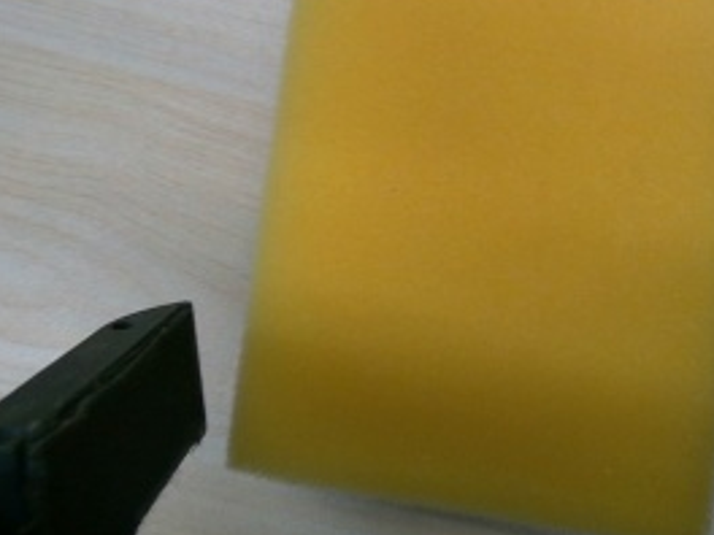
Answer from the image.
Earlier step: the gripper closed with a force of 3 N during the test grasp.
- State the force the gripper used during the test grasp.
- The gripper used a force of 3 N.
- Looking at this photo, what's the depth of the surface at 585,420 (cm)? Use a full sentence.
- From where the picture was taken, the surface at 585,420 is about 8.0 centimeters away.
- Give the 3D distance separating the surface at 650,85 and the surface at 680,379. (Unit: cm) Use a full sentence.
- The straight-line distance between the surface at 650,85 and the surface at 680,379 is 4.2 centimeters.
- How far does the surface at 269,249 lie from the point of view of this shot (cm)? Use a full sentence.
- The depth of the surface at 269,249 is 9.1 centimeters.
- Guess how far the sponge block at 523,231 is from the lens. (Unit: cm) Use a full sentence.
- The sponge block at 523,231 lies at roughly 8.2 centimeters from the camera.
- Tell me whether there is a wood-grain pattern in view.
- Yes, there is.
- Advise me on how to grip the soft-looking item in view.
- Gently, by its opposite sides.
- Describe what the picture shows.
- A yellow, sponge-like block lies on a pale wood-grain surface, with a black gripper finger at the lower left.
